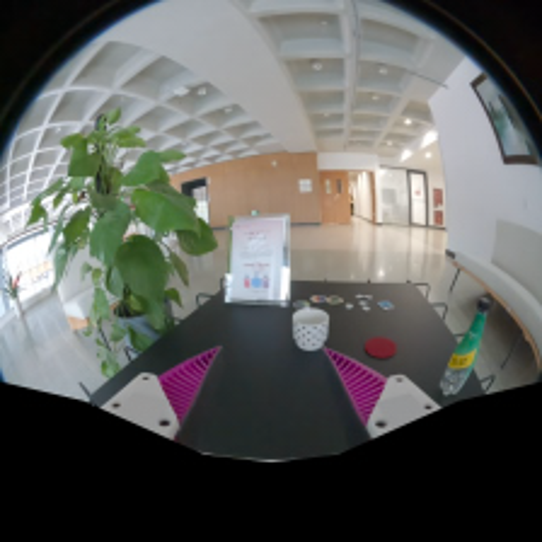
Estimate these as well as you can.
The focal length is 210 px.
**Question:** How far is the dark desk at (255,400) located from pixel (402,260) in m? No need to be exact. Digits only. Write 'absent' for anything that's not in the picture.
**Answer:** 3.3

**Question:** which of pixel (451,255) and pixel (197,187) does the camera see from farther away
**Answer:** pixel (197,187)

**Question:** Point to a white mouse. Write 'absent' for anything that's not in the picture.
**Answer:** absent

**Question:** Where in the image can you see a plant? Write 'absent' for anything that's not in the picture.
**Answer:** (122,231)

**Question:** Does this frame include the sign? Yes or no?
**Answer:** yes

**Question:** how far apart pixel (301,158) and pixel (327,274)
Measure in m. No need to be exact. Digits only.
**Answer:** 5.6

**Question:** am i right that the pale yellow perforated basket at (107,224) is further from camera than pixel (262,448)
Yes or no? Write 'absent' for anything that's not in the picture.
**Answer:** absent

